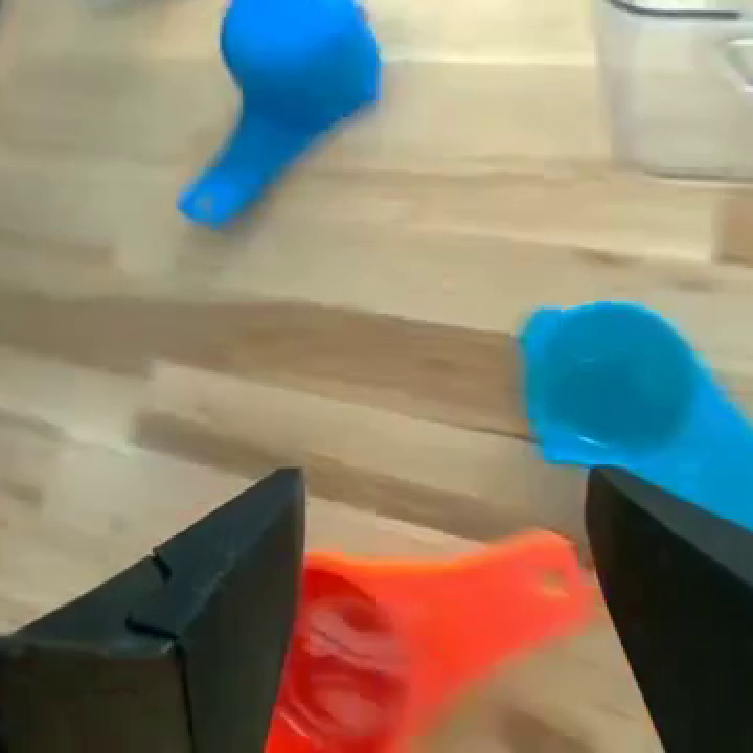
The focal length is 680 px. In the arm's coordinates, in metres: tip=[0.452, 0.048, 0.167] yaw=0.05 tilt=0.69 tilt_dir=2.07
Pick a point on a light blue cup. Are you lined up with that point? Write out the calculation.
Light blue cup: pixel (626, 388)
Where the gripper would land if lowered vertically: (550, 525)
Gap right in the image ≈ 0.029 m
Gap up in the image ≈ 0.052 m
Image right, in the arm's axes = (cos(yaw), sin(yaw)) = (cos(0.05), sin(0.05)) = (0.999, 0.050)
Image up, in the arm's axes = (-sin(yaw), cos(yaw)) = (-0.050, 0.999)
Move = gap right * image right + gap up * image up = 0.029 * (0.999, 0.050) + 0.052 * (-0.050, 0.999) = (0.026, 0.053) m
New position = tip + move = (0.452, 0.048) + (0.026, 0.053) = (0.478, 0.101) m
Length of the move = sqrt(0.026^2 + 0.053^2) = 0.059 m
Lined up (within 0.02 m)? 0.059 >= 0.02, so no
